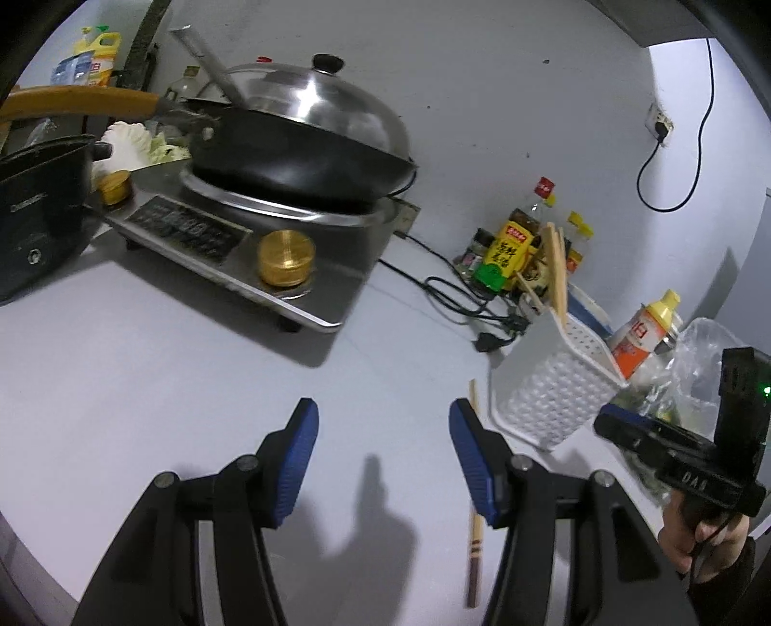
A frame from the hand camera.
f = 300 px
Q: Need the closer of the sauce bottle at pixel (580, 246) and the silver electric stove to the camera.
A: silver electric stove
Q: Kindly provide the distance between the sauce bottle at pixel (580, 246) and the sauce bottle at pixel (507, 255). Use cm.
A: 22.3
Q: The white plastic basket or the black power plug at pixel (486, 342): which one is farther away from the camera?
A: black power plug
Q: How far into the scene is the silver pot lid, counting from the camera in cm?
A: 20.9
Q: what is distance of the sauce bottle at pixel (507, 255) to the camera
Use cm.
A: 49.4
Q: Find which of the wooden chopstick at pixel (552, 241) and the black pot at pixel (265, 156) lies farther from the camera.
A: wooden chopstick
